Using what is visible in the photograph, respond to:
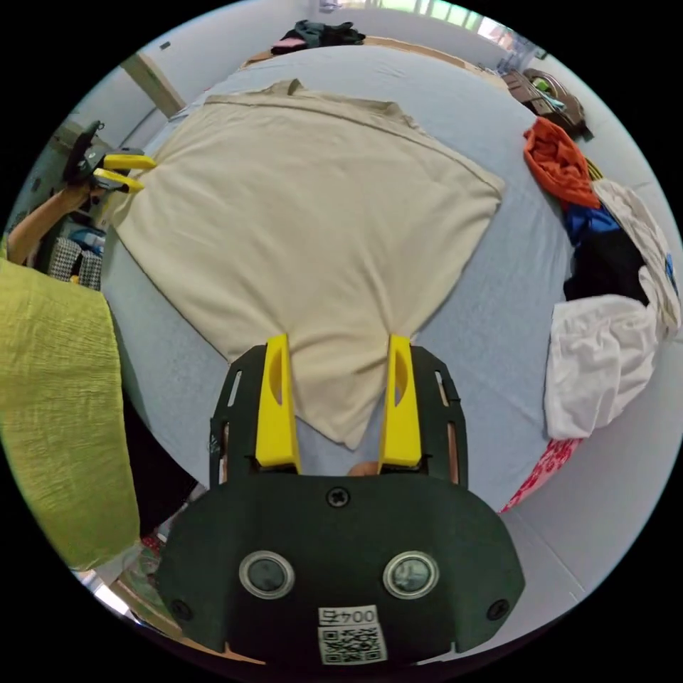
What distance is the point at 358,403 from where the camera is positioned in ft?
0.822

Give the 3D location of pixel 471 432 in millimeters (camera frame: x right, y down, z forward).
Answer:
(210, 139, 271)

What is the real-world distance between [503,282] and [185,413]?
58.6 cm

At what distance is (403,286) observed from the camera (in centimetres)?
24.4

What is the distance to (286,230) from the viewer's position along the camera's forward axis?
0.247m

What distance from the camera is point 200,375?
0.269m

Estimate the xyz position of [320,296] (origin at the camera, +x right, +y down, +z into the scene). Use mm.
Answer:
(-30, -65, 250)

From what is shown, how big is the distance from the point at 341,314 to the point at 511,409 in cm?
33.7

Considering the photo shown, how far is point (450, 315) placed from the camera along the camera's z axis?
0.260 metres

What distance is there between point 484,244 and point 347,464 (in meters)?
0.413

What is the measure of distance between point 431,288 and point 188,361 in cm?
38.2

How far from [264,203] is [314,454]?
391 millimetres

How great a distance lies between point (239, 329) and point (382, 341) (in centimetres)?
19.2

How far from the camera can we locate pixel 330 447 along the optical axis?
27.4cm

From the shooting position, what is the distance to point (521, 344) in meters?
0.261

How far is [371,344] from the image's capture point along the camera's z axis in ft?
0.804

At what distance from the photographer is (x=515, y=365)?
0.863 feet

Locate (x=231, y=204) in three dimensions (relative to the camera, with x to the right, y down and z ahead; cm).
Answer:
(-18.2, -23.2, 24.5)
